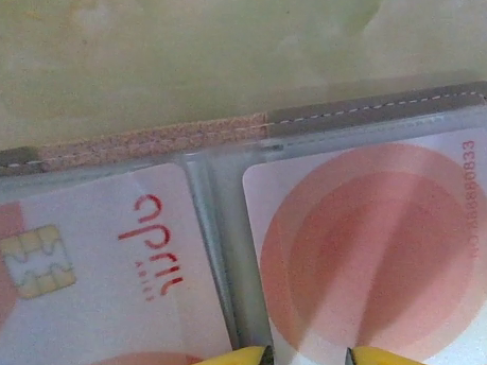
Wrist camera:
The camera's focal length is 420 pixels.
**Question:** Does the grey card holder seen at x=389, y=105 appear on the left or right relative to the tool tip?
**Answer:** right

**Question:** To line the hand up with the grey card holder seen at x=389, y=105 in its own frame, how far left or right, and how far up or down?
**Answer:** 1.8 cm to the right, 4.6 cm up

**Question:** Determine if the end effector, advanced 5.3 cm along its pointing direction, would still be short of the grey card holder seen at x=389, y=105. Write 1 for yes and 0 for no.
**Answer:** 0

